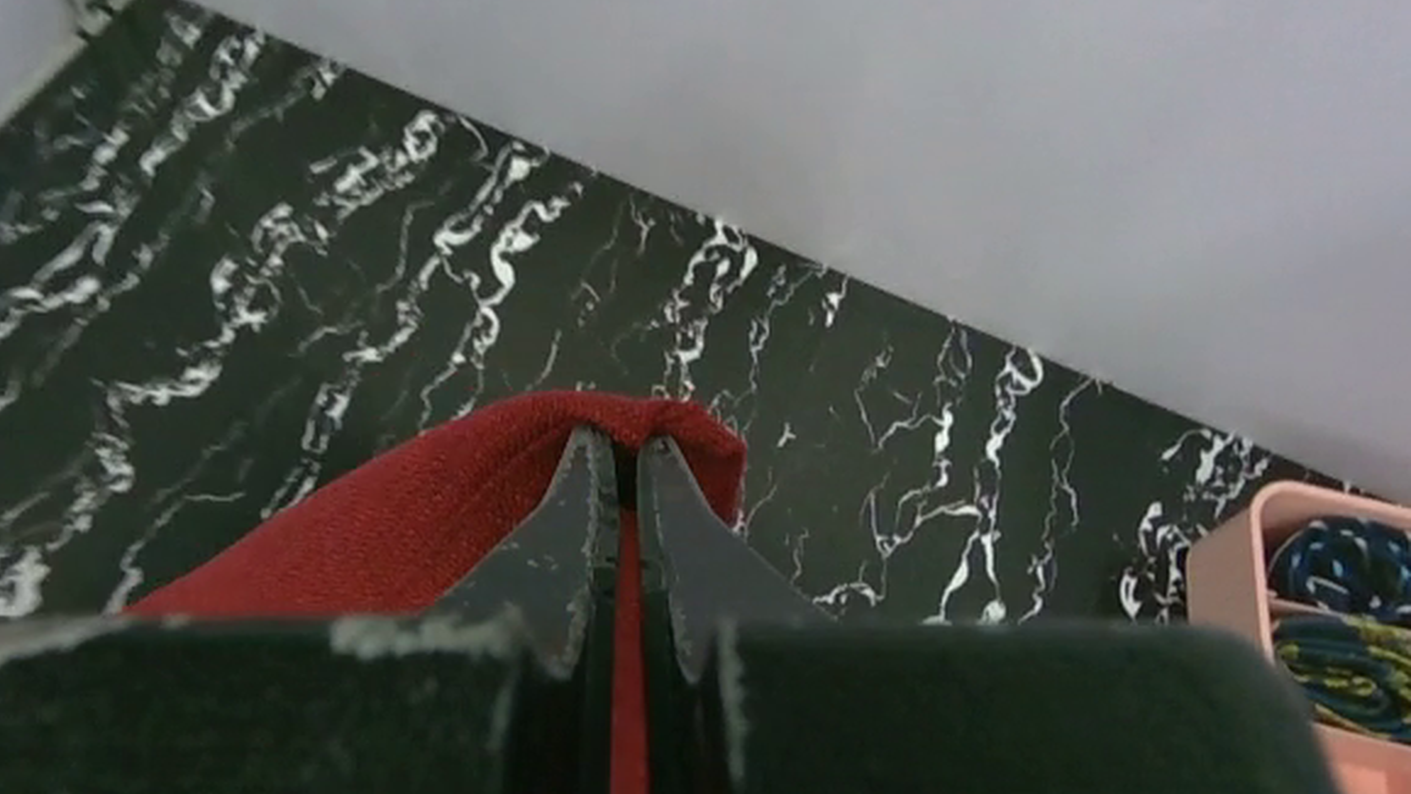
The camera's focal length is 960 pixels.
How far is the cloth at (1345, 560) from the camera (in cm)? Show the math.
Real span ≈ 5.3 cm
Endpoints: (1336, 612), (1354, 518)
Apparent span = √((1354 − 1336)² + (612 − 518)²) = 96 px
Depth = focal length × real span / apparent span = 960 × 5.3 / 96 = 53.0 cm
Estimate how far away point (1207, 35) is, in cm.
40.7
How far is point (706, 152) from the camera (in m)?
0.623
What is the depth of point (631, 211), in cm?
67.8
